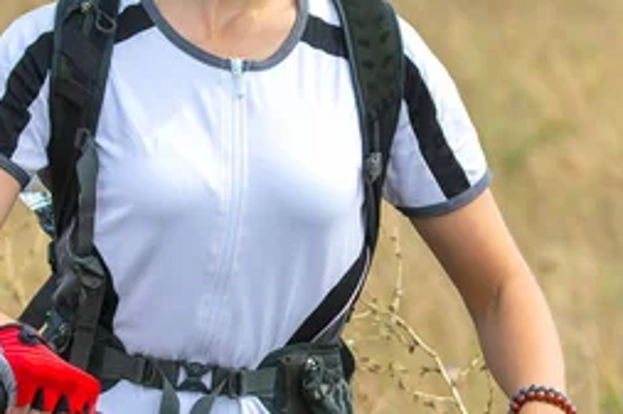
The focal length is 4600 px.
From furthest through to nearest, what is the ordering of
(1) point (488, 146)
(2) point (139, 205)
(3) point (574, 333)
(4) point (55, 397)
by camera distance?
(1) point (488, 146) > (3) point (574, 333) > (2) point (139, 205) > (4) point (55, 397)

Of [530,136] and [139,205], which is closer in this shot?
[139,205]

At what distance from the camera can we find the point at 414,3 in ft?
103

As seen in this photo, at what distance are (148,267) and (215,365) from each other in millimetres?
189

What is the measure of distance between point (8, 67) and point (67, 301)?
35 centimetres

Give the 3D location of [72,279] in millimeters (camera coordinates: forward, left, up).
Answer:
(6558, 340, -104)

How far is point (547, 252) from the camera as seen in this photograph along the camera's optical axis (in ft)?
58.6

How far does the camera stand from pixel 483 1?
32198mm

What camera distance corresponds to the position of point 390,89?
6849 mm

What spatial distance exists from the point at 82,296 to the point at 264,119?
374 millimetres

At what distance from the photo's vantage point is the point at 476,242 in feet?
23.3

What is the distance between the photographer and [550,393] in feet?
21.6

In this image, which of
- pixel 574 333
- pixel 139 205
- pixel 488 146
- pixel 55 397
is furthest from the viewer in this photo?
pixel 488 146

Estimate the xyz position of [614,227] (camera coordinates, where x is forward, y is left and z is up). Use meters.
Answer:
(19.02, -1.25, -0.09)

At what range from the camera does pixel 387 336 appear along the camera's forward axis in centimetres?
924

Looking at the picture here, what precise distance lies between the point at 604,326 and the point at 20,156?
366 inches

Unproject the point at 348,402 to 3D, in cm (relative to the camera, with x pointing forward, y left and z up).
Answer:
(684, -5, -29)

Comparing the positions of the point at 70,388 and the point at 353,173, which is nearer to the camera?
the point at 70,388

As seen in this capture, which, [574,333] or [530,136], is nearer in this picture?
[574,333]

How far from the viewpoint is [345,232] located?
6.78 m

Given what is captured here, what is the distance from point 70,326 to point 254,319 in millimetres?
276

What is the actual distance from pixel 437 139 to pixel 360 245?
0.23m

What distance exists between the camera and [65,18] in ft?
21.9
